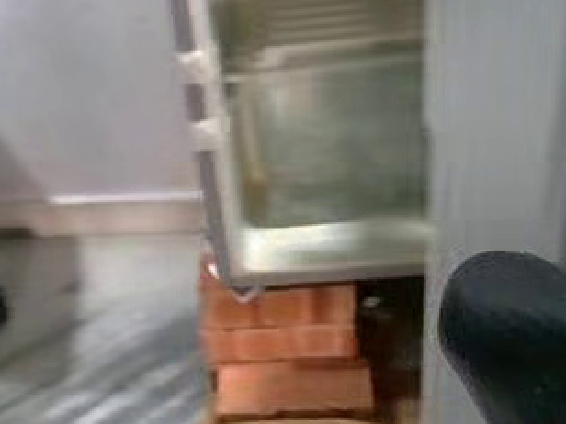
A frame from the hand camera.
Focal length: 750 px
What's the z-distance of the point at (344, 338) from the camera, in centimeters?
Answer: 101.2 centimeters
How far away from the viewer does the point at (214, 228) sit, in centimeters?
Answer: 89.8 centimeters
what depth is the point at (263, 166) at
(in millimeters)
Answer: 949 millimeters
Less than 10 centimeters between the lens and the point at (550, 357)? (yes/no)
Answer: yes
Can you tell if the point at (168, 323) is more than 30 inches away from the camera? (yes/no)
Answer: yes
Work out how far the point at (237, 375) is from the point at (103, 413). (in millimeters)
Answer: 213 millimeters
